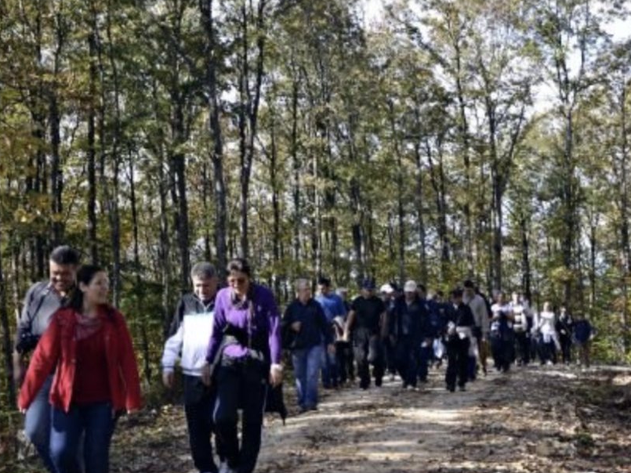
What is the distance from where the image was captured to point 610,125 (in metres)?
46.9

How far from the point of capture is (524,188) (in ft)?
177

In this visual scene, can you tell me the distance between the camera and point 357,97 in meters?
38.4

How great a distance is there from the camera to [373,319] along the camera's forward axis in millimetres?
17000

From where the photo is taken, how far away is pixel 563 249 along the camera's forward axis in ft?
166

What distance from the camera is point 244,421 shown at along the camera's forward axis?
8308 mm

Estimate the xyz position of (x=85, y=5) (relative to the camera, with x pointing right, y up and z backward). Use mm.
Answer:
(-6277, 6351, -27477)

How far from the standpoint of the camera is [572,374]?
22803mm

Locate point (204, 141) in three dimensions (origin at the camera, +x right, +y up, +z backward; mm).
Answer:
(-3492, 3021, -31464)

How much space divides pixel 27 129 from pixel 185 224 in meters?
22.8

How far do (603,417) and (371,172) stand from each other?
25.8m

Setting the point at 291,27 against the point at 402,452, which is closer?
the point at 402,452

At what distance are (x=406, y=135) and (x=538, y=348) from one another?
17195 millimetres

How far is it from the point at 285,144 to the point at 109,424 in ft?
122

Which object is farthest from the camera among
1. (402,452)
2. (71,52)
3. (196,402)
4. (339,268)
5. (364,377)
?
(339,268)

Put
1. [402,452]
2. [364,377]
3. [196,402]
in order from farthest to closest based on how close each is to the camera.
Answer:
[364,377]
[402,452]
[196,402]

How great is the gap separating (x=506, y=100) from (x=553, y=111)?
2.07m

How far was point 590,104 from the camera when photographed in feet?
133

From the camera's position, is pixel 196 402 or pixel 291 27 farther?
pixel 291 27

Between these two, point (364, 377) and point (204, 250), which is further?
point (204, 250)

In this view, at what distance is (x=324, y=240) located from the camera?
165ft

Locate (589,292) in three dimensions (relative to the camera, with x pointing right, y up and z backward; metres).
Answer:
(16.84, -3.44, -59.16)

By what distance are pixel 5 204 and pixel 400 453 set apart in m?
6.67
